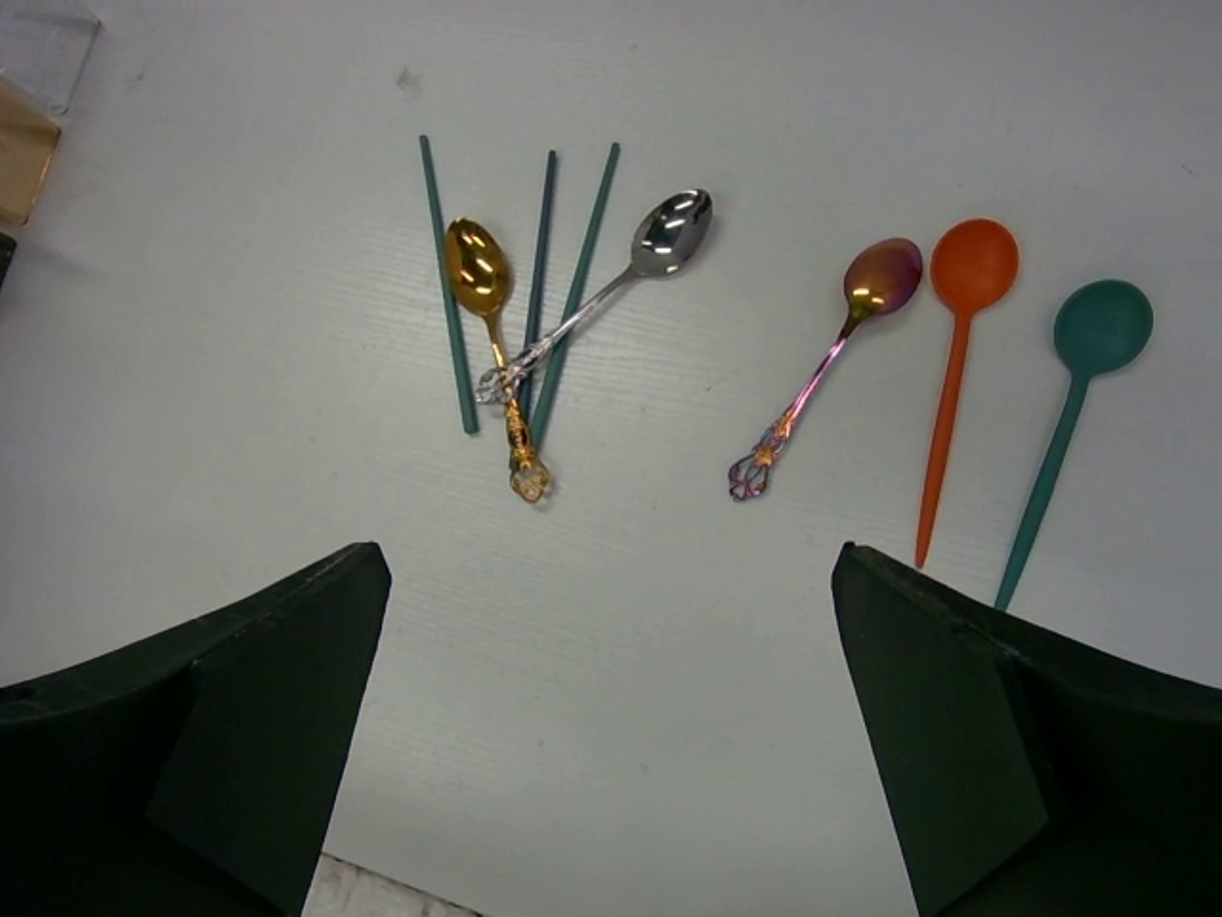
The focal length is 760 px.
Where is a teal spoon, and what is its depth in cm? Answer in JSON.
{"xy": [1104, 323], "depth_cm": 35.6}
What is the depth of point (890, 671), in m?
0.117
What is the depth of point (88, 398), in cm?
45.9
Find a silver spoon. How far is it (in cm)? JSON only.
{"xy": [669, 237], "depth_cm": 39.5}
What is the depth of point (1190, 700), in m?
0.070
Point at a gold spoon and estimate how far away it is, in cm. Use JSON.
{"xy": [478, 266], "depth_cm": 41.2}
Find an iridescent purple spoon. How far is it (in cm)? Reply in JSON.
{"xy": [884, 276], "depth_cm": 37.6}
